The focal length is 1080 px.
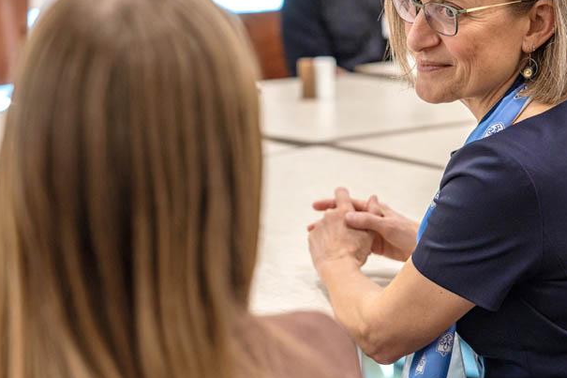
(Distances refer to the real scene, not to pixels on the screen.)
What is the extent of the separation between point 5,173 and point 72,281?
9cm

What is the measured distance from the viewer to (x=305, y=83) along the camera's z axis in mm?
3156

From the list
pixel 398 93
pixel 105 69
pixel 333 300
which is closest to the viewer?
pixel 105 69

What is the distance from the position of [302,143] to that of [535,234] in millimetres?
1395

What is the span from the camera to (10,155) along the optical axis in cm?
71

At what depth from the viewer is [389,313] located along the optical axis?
1.32m

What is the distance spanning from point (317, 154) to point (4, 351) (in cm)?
177

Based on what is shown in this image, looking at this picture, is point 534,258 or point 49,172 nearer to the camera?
point 49,172

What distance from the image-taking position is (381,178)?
7.25 feet

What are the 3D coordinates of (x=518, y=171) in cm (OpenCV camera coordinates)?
(26, -2, 121)

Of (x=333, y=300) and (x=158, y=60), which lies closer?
(x=158, y=60)

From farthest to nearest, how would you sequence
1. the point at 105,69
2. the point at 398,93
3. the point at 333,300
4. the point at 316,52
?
the point at 316,52
the point at 398,93
the point at 333,300
the point at 105,69

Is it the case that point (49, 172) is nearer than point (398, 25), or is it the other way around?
point (49, 172)

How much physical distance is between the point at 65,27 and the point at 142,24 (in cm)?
5

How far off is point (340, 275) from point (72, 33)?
0.85 metres

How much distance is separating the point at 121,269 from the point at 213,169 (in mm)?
91

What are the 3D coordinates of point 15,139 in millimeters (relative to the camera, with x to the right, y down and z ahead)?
(-177, -33, 710)

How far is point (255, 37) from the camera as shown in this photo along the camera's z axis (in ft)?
14.4

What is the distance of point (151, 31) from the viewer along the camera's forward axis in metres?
0.70

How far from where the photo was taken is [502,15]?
4.41 ft

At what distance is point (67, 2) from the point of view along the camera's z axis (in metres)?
0.71

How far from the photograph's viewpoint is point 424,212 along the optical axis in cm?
195

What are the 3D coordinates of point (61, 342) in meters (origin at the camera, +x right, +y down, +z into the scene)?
(-0.15, 0.10, 0.71)
